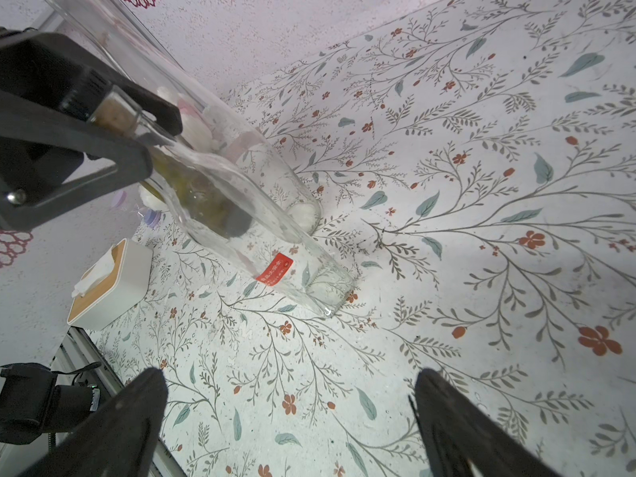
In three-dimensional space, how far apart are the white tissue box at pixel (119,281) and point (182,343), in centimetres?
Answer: 19.9
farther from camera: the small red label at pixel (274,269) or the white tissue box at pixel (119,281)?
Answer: white tissue box
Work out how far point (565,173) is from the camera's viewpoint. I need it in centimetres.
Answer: 26.0
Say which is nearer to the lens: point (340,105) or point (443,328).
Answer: point (443,328)
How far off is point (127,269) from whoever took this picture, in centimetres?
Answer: 50.2
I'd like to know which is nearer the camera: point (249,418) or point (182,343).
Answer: point (249,418)
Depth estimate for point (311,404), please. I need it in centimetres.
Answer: 27.5
